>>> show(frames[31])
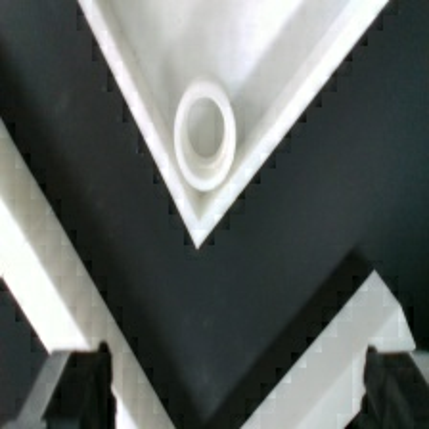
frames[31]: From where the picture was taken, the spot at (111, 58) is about 141 mm away.
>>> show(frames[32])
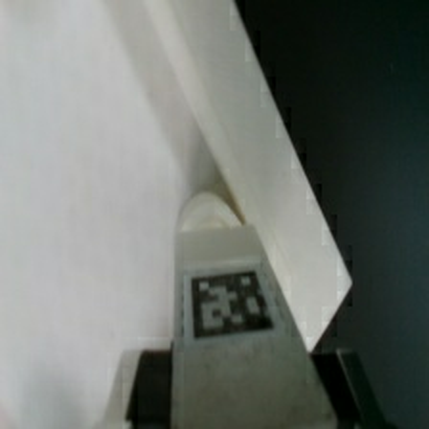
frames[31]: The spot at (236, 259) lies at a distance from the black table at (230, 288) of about 12 mm.
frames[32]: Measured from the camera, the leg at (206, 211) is 139 mm away.
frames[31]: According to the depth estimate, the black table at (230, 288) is 200 mm from the camera.
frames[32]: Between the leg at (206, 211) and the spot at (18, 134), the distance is 89 mm.
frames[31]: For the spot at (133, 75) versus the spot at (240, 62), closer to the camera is the spot at (133, 75).
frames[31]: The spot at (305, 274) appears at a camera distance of 200 mm.
